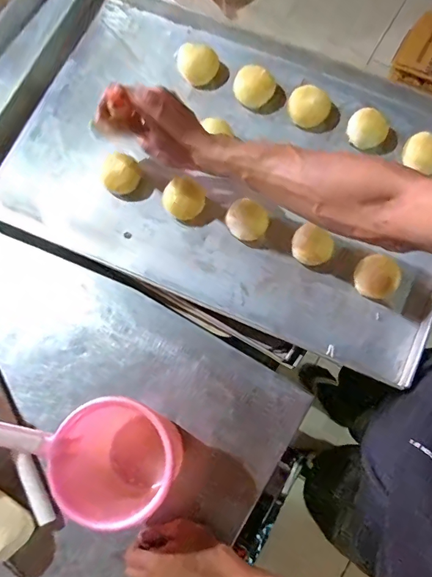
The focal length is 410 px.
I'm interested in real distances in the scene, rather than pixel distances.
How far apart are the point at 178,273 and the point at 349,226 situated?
27.3cm

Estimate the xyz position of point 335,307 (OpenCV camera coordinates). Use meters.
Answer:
(0.175, 0.029, 0.586)

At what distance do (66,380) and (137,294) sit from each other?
6.54 inches

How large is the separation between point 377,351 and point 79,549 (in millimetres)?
499

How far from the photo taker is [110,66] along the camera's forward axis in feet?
2.431

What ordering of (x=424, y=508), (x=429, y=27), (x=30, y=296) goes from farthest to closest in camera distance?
1. (x=429, y=27)
2. (x=30, y=296)
3. (x=424, y=508)

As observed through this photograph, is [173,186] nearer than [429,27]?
Yes

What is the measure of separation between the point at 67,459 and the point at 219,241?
0.366 m

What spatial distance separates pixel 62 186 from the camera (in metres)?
0.695

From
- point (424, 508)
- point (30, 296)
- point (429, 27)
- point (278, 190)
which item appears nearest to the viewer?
point (424, 508)

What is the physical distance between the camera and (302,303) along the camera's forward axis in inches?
23.36

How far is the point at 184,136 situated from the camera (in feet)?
1.663

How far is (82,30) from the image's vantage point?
0.788 m

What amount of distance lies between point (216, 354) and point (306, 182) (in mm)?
279

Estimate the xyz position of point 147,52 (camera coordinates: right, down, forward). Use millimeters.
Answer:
(-110, -387, 754)

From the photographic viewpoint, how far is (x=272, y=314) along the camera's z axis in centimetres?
58.8

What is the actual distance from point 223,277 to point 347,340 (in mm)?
204

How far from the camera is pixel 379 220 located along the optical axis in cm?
40.6

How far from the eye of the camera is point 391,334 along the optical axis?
22.32 inches

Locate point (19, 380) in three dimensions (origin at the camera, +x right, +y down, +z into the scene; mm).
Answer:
(-293, 141, 627)

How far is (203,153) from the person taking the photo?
50.4 centimetres

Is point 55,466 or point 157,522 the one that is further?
point 157,522

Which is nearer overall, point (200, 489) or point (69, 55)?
point (200, 489)
